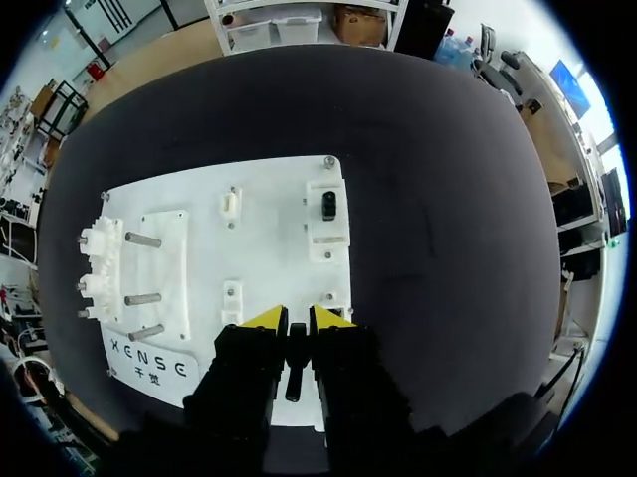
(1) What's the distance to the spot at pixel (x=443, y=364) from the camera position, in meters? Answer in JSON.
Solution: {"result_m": 0.150}
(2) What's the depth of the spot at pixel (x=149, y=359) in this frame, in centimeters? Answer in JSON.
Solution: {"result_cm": 14.2}
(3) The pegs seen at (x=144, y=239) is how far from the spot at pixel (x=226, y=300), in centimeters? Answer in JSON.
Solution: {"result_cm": 8.7}
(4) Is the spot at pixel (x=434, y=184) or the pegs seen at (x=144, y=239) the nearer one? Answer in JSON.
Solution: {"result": "pegs seen at (x=144, y=239)"}
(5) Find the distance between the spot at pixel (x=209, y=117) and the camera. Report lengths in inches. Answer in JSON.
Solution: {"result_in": 7.9}
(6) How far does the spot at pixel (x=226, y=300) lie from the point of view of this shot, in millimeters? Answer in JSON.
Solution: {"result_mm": 156}
